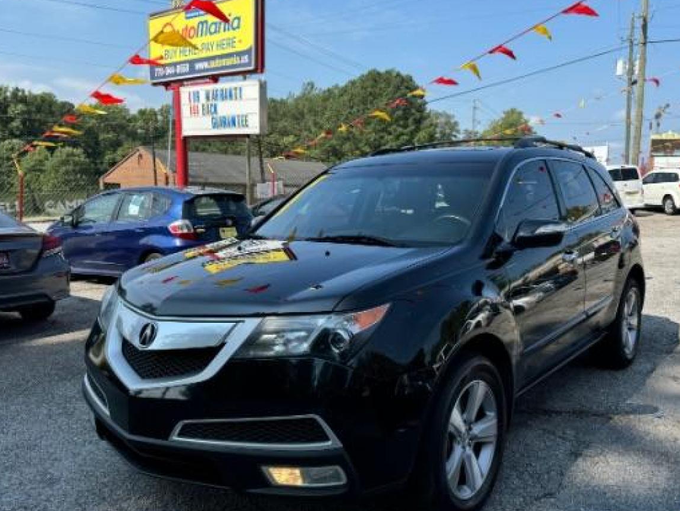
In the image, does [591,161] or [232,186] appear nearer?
[591,161]

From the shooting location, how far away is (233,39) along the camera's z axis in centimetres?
1821

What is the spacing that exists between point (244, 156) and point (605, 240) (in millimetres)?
72774

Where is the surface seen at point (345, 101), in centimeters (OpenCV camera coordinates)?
(65, -1786, 7865)

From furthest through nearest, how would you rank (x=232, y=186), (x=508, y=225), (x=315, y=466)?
(x=232, y=186), (x=508, y=225), (x=315, y=466)

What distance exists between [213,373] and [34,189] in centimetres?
4590

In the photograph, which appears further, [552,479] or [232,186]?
[232,186]

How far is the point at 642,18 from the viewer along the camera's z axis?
2898 centimetres

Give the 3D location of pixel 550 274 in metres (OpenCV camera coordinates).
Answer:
(1.20, 0.11, 3.81)

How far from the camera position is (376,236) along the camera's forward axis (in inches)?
140

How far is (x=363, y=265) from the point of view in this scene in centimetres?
295

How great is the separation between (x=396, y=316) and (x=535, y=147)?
2.24 meters

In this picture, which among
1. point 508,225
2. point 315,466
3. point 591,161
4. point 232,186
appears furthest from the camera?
point 232,186

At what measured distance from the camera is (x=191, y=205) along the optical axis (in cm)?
960

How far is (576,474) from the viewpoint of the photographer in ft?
11.2

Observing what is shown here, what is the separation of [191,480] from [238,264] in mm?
994

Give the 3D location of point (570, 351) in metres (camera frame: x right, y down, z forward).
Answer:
(1.46, 0.61, 4.22)

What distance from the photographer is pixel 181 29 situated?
779 inches

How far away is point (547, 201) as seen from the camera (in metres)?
4.15

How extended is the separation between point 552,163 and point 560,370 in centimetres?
171

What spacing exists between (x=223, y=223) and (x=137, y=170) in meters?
60.1

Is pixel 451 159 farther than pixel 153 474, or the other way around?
pixel 451 159

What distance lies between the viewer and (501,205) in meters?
3.59
